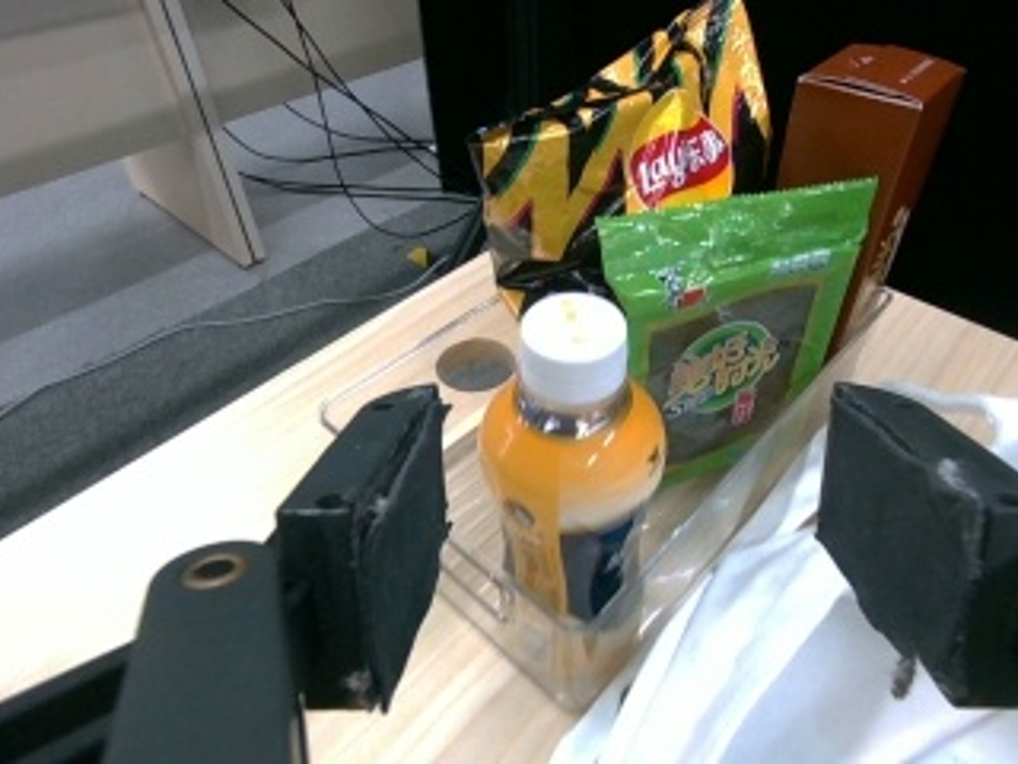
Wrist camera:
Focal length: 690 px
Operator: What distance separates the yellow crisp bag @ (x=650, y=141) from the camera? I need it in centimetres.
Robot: 28.5 cm
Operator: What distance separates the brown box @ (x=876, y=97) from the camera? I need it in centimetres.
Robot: 26.1 cm
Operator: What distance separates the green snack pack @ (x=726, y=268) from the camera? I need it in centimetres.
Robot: 27.2 cm
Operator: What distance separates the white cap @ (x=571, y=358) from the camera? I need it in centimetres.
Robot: 18.3 cm
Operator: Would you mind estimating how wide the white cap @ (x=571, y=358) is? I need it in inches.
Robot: 1.1 in
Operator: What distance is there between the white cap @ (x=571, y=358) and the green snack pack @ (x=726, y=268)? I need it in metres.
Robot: 0.114 m
